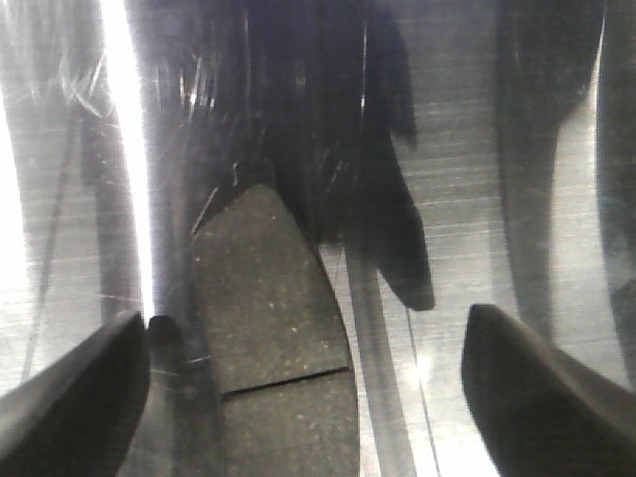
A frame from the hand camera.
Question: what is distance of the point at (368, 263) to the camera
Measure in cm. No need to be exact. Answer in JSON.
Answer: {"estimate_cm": 15}

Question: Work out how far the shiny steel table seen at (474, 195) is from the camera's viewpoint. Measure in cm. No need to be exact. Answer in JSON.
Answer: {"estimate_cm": 15}

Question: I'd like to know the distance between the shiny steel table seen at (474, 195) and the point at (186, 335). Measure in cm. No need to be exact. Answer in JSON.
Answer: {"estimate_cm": 9}

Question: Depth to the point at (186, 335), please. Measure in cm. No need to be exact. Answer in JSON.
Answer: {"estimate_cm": 14}

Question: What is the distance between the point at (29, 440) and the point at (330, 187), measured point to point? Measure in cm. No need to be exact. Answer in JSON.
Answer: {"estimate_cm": 9}

